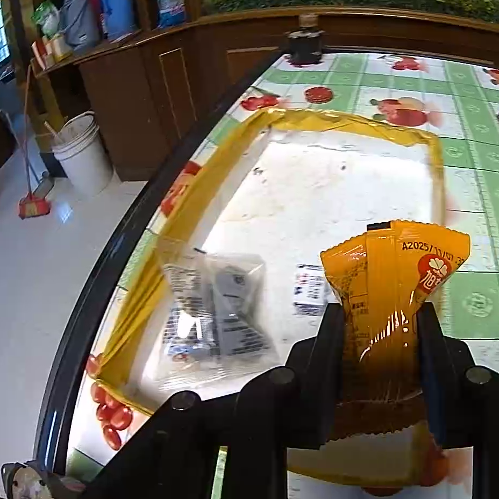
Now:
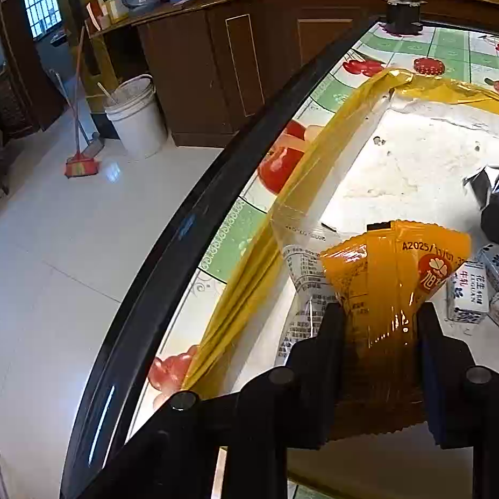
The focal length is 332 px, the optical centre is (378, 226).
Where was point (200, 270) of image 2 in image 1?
[119, 287]
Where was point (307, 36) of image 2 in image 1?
[235, 66]
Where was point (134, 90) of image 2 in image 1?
[79, 128]
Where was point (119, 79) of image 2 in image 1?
[65, 118]
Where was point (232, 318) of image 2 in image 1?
[133, 316]
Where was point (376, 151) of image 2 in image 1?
[254, 180]
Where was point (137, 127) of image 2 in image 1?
[84, 165]
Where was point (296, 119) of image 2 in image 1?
[193, 159]
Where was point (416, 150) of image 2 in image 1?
[288, 176]
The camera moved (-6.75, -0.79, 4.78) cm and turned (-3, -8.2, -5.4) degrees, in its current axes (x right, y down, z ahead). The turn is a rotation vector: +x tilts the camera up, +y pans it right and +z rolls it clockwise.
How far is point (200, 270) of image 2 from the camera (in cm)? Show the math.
In image 1: (119, 287)
Lens distortion: too large to triangulate
Estimated depth: about 17.9 cm
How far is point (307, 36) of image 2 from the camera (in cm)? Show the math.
In image 1: (235, 66)
Lens distortion: too large to triangulate
Estimated depth: about 115.4 cm
